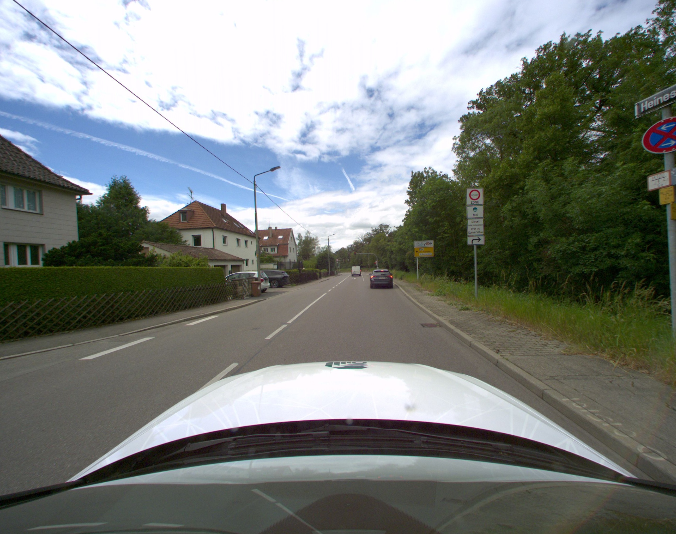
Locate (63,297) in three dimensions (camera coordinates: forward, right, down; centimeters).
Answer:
(717, -793, 90)

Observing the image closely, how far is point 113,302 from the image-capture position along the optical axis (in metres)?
8.11

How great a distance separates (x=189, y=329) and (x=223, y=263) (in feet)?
53.4

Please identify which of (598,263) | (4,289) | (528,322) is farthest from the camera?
(598,263)

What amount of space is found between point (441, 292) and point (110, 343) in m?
12.3

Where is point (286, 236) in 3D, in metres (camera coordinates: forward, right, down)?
(63.04, -14.09, -7.09)

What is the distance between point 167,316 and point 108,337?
7.86ft

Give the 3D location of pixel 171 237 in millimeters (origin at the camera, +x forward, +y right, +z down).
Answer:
(24752, -16701, -2721)

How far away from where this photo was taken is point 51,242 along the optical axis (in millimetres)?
13792

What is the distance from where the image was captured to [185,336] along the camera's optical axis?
6.54 metres

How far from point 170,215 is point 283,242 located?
30592 mm

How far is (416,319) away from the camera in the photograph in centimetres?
779

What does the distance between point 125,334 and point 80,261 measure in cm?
878

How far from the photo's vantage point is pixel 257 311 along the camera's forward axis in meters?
10.3

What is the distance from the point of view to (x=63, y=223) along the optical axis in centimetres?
1440

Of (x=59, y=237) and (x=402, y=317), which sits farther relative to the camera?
(x=59, y=237)

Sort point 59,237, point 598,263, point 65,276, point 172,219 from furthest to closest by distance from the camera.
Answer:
point 172,219, point 59,237, point 598,263, point 65,276

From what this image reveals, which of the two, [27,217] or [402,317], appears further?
[27,217]

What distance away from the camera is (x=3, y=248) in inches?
467

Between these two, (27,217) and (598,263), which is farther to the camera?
(27,217)

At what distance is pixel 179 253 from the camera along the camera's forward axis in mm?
16970

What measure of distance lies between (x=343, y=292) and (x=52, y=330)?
12948mm

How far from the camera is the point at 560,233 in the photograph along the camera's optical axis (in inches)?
477
